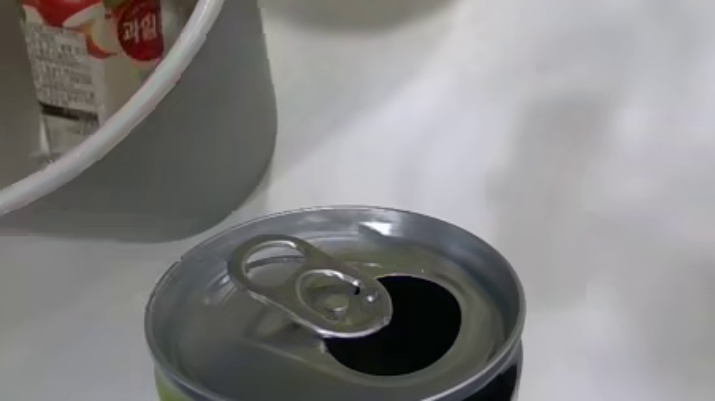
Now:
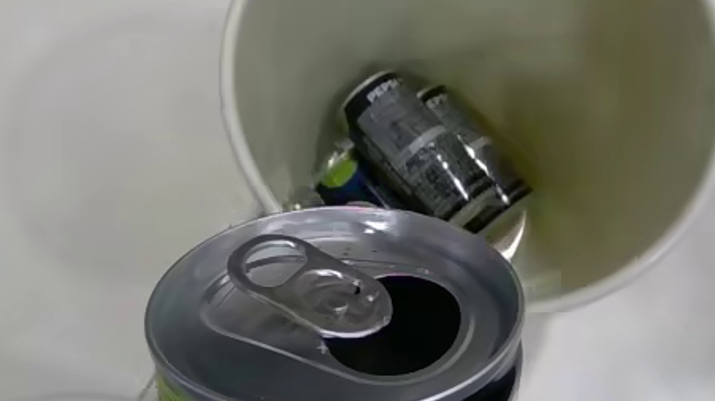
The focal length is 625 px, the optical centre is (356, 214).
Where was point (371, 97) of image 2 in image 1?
out of view
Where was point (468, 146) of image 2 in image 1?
out of view
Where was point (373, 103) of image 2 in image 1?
out of view
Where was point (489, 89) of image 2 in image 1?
out of view
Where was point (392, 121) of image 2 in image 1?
out of view
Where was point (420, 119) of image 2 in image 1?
out of view
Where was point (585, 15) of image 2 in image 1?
out of view
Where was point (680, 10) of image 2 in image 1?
out of view
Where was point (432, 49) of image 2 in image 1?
out of view
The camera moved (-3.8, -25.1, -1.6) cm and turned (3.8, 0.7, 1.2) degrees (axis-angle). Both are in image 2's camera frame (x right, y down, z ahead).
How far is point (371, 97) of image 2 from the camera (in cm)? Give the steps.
Match in image 1: out of view, so can't triangulate
Depth: about 39.6 cm
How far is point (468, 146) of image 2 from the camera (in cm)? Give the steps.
Match in image 1: out of view, so can't triangulate
Depth: about 39.5 cm
